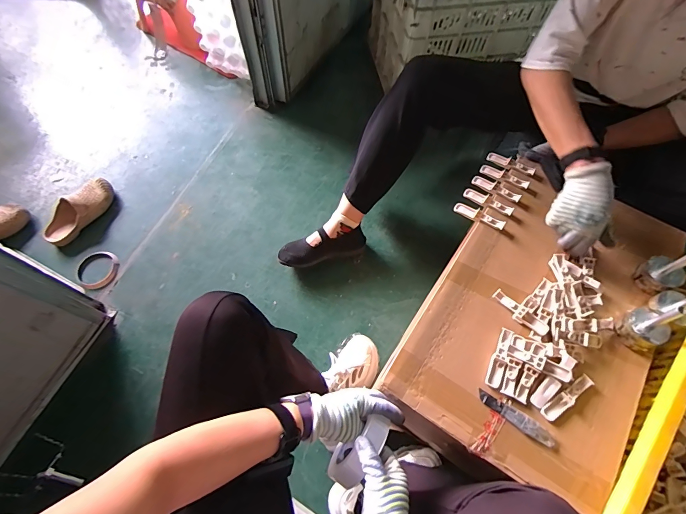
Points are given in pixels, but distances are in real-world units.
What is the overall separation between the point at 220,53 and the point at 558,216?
1.17m

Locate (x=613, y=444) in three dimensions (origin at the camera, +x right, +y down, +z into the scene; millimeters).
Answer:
(409, 284, 542)

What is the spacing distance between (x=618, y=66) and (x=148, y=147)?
1222mm

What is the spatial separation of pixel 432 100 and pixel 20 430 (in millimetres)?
1228

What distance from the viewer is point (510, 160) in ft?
2.52

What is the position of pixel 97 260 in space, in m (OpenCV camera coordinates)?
(-0.667, 0.011, 0.973)

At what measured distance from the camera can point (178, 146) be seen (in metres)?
1.13

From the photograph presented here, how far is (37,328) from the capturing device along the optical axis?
745mm

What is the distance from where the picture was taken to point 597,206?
60.0 cm

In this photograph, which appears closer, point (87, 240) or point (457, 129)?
point (87, 240)

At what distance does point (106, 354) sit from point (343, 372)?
0.60m

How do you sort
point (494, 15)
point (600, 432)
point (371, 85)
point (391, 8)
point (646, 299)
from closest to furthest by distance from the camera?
point (600, 432) < point (646, 299) < point (494, 15) < point (391, 8) < point (371, 85)

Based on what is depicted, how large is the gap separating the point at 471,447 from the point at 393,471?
0.13 metres

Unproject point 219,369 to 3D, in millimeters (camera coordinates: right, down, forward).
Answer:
(-175, 161, 509)

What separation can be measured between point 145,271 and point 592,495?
105.6 cm

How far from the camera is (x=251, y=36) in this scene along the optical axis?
1.05 meters

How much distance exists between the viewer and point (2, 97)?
1.03 meters

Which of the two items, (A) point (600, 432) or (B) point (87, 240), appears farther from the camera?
(B) point (87, 240)

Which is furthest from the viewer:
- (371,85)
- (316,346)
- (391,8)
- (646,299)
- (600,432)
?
(371,85)

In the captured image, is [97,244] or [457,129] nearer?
[97,244]

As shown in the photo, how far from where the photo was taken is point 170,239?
3.370ft

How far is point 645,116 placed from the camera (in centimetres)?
76.7

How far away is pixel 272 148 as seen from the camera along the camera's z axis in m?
1.17
